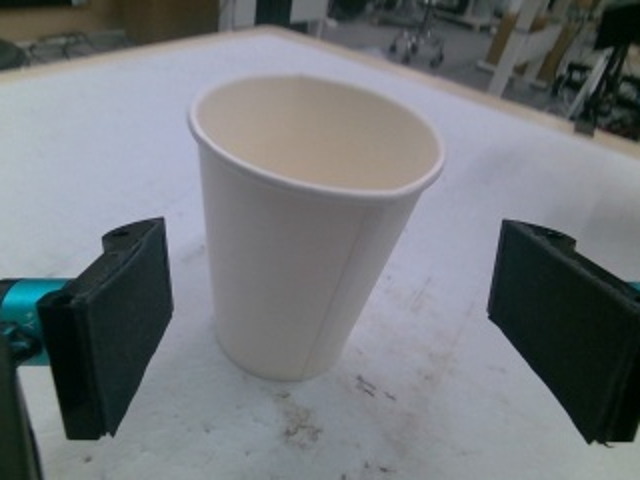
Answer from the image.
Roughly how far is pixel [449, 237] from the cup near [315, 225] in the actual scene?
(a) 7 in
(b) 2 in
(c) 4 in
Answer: a
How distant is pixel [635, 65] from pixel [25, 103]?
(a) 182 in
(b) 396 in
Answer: a
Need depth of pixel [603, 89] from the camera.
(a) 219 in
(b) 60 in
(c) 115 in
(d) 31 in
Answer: b
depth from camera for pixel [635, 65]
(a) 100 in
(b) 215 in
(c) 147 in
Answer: c
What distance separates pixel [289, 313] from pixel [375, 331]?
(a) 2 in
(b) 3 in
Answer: b
